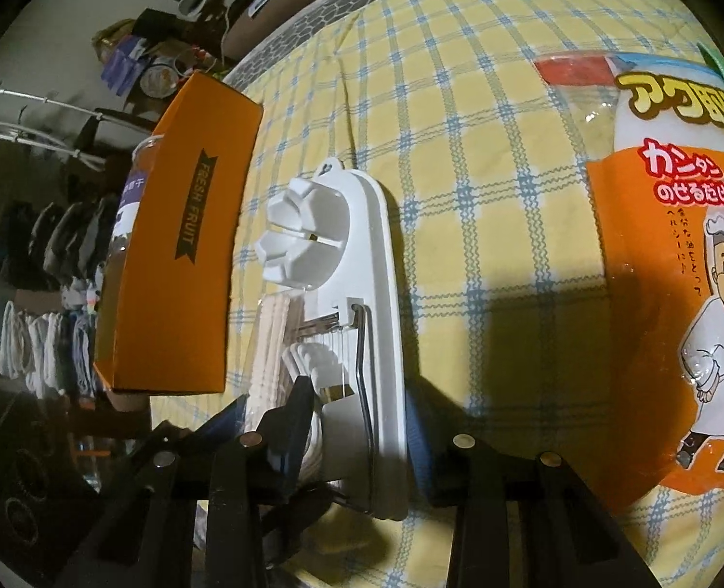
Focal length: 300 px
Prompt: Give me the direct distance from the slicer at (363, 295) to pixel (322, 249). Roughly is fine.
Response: 3 cm

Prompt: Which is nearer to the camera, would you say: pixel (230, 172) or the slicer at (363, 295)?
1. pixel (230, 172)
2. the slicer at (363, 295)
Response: 2

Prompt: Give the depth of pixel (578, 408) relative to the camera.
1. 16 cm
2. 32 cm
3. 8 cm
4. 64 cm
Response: 3

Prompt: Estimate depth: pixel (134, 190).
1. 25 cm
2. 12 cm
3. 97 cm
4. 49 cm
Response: 1

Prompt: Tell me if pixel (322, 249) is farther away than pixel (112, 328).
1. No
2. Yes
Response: 1

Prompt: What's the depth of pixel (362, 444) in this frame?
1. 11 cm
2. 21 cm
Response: 1

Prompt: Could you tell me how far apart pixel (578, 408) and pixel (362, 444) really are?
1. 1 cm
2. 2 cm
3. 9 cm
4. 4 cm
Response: 3

